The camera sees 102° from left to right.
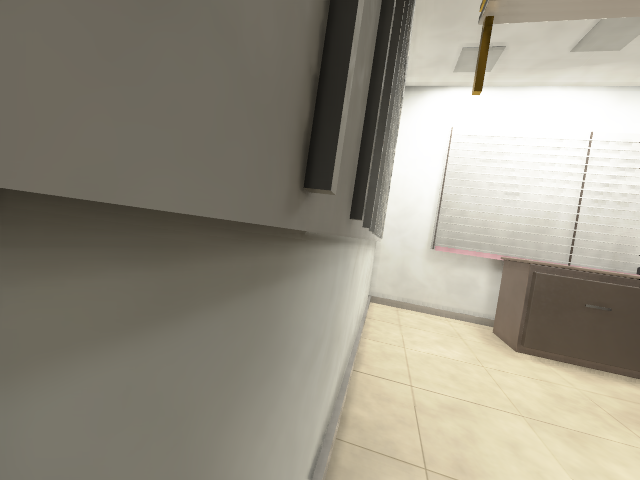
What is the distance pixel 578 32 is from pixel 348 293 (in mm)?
3328

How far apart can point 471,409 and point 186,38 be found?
1.907m

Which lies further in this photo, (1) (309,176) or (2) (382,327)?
(2) (382,327)

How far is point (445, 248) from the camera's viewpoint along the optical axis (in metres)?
3.335

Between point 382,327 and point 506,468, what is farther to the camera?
point 382,327

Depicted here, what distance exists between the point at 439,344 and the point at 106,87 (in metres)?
2.750

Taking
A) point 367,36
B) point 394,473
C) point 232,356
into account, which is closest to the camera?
point 232,356

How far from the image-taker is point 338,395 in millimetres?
1242

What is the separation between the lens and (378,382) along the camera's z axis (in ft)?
5.166

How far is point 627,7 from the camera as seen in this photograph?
1.481 metres

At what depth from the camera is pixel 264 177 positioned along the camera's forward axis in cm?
12.6

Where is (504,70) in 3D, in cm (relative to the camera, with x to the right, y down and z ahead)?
(211.9, -194.7, 297.1)

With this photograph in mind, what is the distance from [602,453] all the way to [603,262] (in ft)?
8.661

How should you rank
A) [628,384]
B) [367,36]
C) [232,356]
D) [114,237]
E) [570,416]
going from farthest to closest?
1. [628,384]
2. [570,416]
3. [367,36]
4. [232,356]
5. [114,237]

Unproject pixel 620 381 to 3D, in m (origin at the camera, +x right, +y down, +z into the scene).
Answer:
(2.462, 1.159, 2.119)

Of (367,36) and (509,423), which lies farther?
(509,423)

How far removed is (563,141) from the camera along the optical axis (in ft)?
9.979

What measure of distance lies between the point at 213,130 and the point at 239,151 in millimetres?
16

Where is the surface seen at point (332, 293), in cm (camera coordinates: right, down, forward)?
(3.5, 15.0, 72.3)

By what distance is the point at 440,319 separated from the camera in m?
3.215

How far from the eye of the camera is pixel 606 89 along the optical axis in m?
2.979

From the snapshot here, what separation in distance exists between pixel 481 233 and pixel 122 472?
12.372 feet

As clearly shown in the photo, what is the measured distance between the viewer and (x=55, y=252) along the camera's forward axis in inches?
3.92
